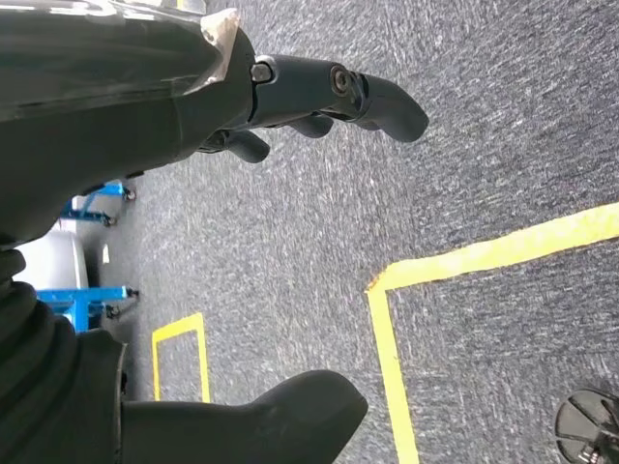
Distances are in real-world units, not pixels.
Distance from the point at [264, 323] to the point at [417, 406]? Around 14 inches
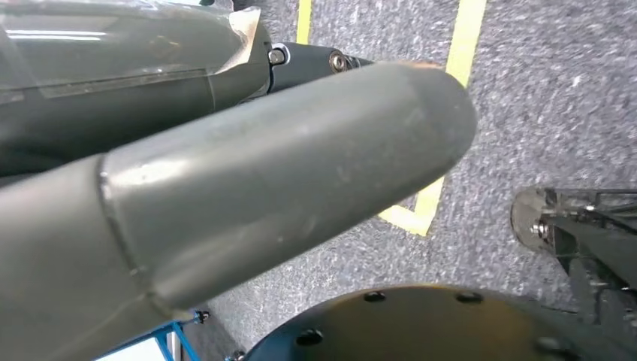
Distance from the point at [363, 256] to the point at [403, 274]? Around 4 inches
